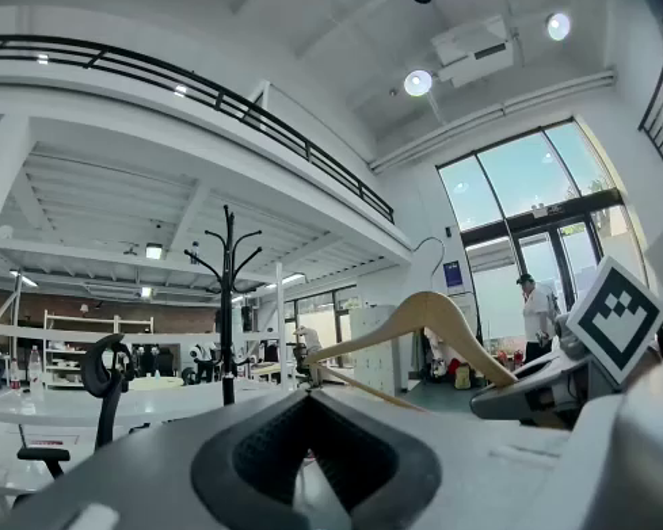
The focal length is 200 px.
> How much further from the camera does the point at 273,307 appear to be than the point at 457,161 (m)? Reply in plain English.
The depth offset of the point at 273,307 relative to the point at 457,161 is 1.23 meters.
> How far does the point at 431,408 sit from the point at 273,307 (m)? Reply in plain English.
The distance from the point at 273,307 to the point at 431,408 is 4.20 meters.
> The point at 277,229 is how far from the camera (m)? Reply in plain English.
Looking through the camera, the point at 277,229 is about 2.81 meters away.
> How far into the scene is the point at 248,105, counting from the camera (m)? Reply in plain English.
The scene depth at the point at 248,105 is 1.91 meters.
